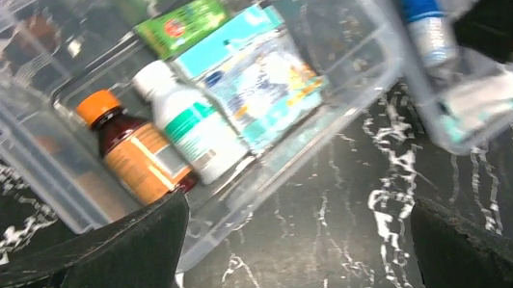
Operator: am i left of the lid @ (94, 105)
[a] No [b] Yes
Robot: [a]
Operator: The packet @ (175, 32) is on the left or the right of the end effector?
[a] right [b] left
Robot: [b]
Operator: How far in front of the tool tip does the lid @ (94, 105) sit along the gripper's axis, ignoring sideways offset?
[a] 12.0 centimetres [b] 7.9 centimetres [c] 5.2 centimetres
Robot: [a]
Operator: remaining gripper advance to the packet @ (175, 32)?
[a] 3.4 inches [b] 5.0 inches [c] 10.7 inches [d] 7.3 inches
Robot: [d]
